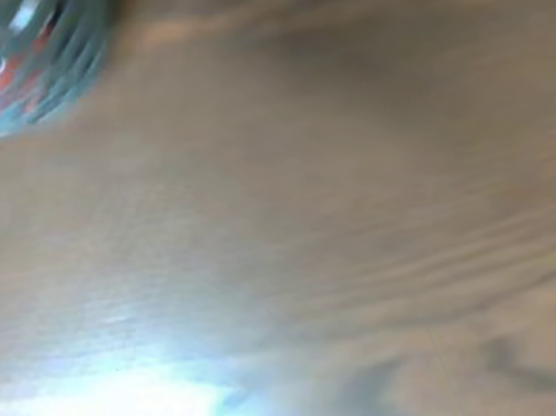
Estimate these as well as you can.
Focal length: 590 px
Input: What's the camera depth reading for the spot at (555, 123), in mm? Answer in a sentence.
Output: The camera is 313 millimetres from the spot at (555, 123).
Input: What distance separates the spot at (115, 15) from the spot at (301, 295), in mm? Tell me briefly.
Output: Roughly 176 millimetres.
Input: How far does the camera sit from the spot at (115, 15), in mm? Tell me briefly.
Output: Around 306 millimetres.
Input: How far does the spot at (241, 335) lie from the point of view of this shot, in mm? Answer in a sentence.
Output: It's roughly 306 millimetres from the lens.
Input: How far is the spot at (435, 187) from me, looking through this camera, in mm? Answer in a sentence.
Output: The spot at (435, 187) sits about 310 millimetres away.
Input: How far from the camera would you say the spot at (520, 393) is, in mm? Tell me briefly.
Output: About 310 millimetres.
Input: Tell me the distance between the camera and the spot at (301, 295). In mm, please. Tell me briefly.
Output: Close to 307 millimetres.
